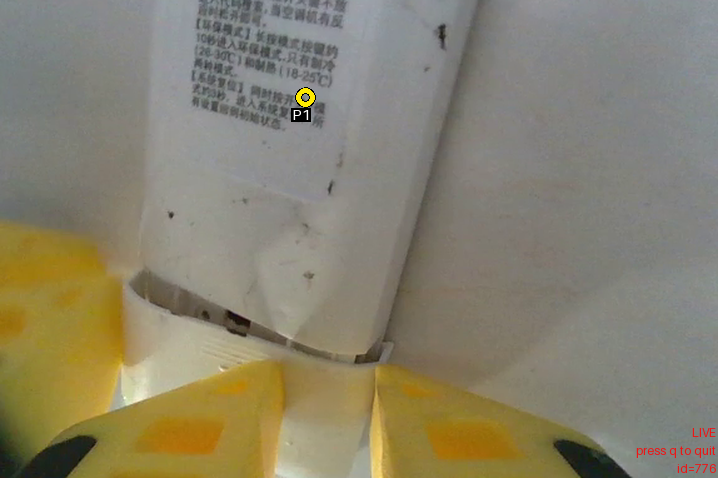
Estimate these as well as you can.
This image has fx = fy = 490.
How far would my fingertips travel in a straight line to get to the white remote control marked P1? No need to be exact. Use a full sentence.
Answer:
The gap between the jaw tips and the white remote control marked P1 is about 2 in.
